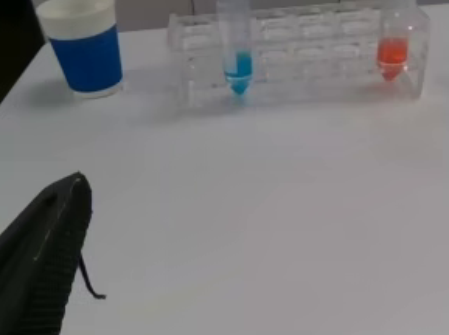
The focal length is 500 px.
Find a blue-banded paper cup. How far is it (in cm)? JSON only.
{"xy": [76, 16], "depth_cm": 47.4}
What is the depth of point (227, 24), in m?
0.452
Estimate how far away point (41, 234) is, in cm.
9.1
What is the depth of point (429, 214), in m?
0.358
